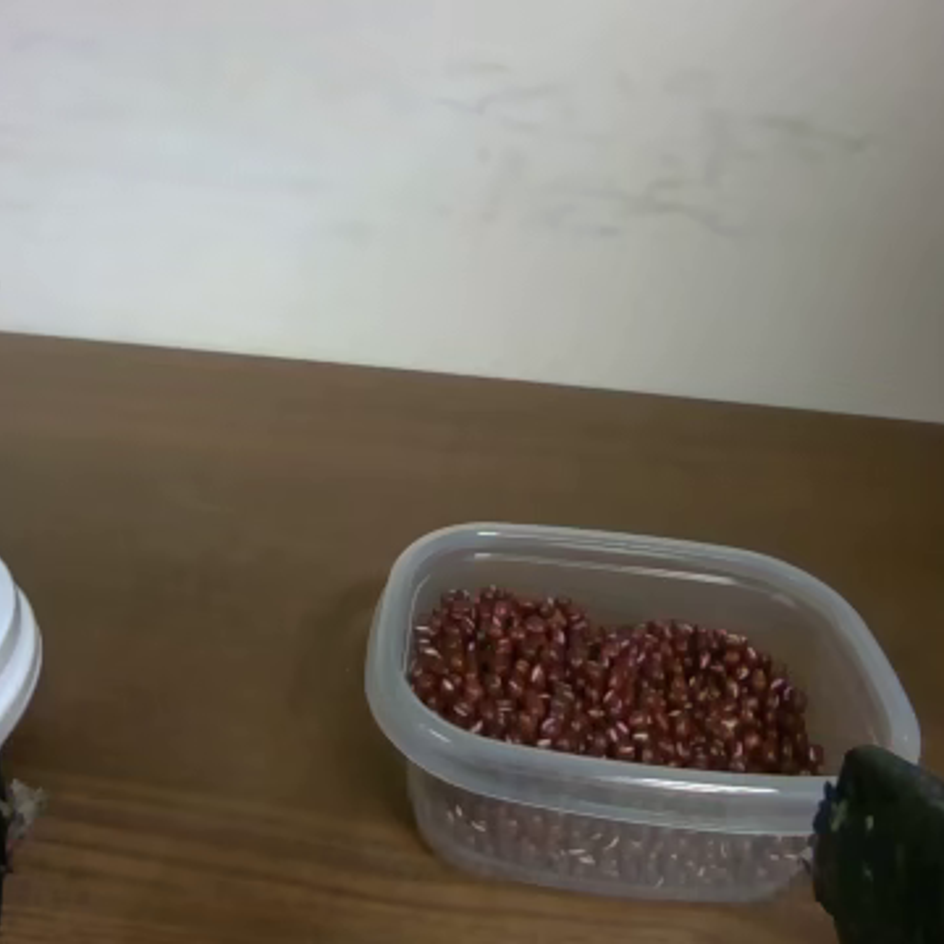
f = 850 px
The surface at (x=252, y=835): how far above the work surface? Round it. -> 0 cm
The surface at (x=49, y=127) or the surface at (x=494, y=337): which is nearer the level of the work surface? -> the surface at (x=494, y=337)
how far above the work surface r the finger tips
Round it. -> 17 cm
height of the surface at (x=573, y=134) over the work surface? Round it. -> 17 cm
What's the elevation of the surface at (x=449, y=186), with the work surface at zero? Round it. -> 13 cm
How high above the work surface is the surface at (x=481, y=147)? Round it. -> 16 cm
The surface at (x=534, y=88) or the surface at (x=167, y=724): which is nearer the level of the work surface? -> the surface at (x=167, y=724)
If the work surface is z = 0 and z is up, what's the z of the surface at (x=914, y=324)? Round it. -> 7 cm
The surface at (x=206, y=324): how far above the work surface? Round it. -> 2 cm
